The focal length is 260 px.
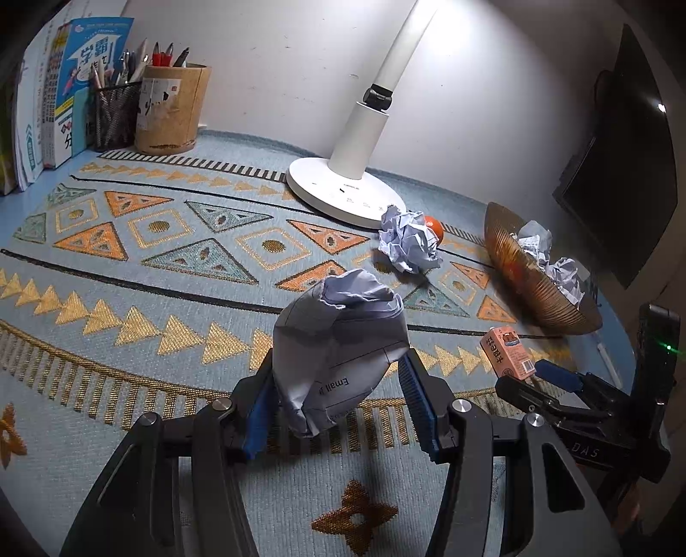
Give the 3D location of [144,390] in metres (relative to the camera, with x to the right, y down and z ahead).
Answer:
(-0.098, 0.052, 0.097)

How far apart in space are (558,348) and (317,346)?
1.269 ft

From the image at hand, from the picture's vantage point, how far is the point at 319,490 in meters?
0.10

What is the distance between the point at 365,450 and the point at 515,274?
26.9 centimetres

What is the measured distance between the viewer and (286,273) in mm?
192

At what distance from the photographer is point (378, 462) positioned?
11.7cm

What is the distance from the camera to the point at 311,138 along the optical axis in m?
0.35

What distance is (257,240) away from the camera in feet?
0.67

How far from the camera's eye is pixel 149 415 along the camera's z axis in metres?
0.06

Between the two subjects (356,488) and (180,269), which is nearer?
(356,488)

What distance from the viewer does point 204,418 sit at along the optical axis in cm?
6.6

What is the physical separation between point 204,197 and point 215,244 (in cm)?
7.4

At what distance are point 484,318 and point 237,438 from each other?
0.863ft

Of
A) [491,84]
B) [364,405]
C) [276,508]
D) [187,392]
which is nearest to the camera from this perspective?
[276,508]

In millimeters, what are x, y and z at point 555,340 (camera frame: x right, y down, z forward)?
(323, 82, 292)

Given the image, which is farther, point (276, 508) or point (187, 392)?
point (187, 392)

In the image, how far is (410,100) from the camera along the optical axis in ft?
1.05

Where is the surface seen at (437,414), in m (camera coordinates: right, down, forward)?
(0.031, 0.040, 0.072)

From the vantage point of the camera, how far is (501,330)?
213mm

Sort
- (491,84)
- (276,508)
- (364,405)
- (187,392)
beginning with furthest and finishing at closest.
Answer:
(491,84) > (364,405) > (187,392) > (276,508)

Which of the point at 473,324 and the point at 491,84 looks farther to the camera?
the point at 491,84

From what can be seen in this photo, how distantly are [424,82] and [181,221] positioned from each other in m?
0.38

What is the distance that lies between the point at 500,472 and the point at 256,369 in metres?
0.18
